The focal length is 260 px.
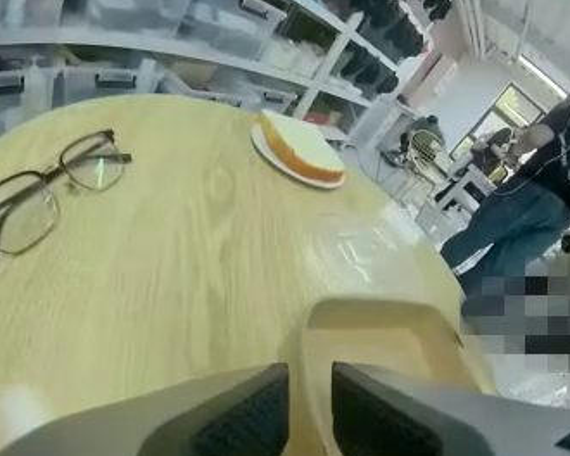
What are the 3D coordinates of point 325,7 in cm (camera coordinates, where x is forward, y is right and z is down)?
(129.7, 21.8, -133.0)

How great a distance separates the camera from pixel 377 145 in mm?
3672

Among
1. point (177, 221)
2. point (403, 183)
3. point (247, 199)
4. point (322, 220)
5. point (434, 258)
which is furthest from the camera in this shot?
point (403, 183)

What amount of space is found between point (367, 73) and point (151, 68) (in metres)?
1.660

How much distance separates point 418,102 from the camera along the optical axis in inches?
161.08

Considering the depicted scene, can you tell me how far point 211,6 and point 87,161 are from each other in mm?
1201

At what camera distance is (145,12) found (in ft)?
2.626

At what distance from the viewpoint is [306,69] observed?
1568 mm

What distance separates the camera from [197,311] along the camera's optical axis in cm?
16.2

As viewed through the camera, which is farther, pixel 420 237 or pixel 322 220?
pixel 420 237

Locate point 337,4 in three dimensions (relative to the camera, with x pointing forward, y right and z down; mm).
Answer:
(1323, 299, -1398)

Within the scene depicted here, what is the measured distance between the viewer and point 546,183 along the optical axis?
0.956 meters

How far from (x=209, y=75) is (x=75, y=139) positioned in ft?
4.476

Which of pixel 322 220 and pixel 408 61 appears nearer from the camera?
pixel 322 220

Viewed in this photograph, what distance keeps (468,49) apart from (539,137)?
4.740 m

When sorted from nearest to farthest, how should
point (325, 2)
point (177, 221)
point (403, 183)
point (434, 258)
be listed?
point (177, 221) < point (434, 258) < point (325, 2) < point (403, 183)

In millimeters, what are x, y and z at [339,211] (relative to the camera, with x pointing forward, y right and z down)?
(329, 69, -21)

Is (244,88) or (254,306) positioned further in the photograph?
(244,88)

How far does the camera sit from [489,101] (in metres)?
3.958

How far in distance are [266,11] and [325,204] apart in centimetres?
122.7

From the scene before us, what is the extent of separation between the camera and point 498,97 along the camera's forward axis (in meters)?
3.886

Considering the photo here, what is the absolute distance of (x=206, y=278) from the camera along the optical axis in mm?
182

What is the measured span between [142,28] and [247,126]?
957 mm
